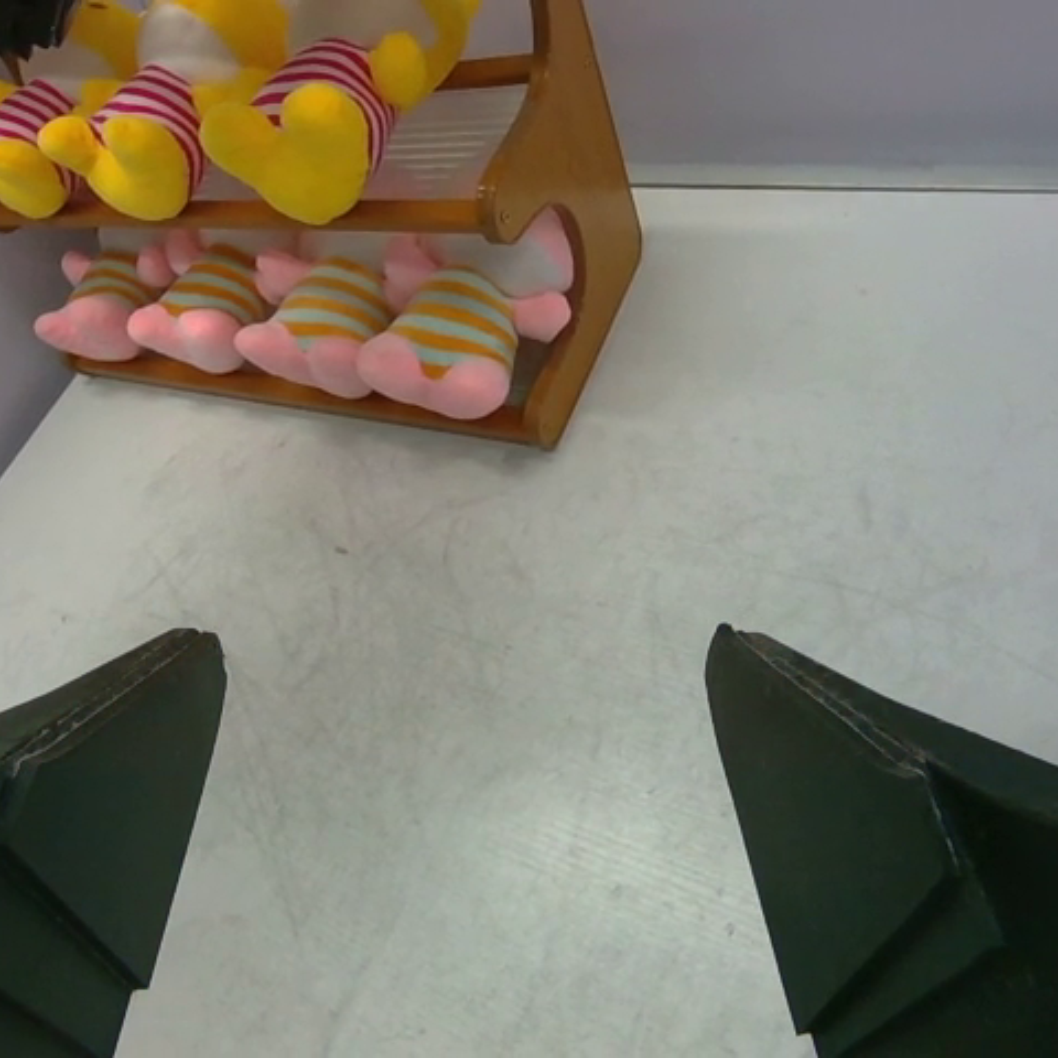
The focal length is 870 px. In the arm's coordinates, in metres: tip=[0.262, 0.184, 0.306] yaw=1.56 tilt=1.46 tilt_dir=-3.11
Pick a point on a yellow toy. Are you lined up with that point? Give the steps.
Yellow toy: at (305, 142)
Where the gripper would land if lowered vertically: (718, 916)
Error right in the image ≈ -0.125 m
Error up in the image ≈ 0.351 m
Image right, in the arm's axes = (cos(yaw), sin(yaw)) = (cos(1.56), sin(1.56)) = (0.011, 1.000)
Image up, in the arm's axes = (-sin(yaw), cos(yaw)) = (-1.000, 0.011)
Move = error right × image right + error up × image up = -0.125 × (0.011, 1.000) + 0.351 × (-1.000, 0.011) = (-0.352, -0.121) m
Goal = tip + move = (0.262, 0.184) + (-0.352, -0.121) = (-0.090, 0.063) m
Length of the move = √((-0.352)² + (-0.121)²) = 0.372 m
Lined up (within 0.02 m)? 0.372 ≥ 0.02, so no
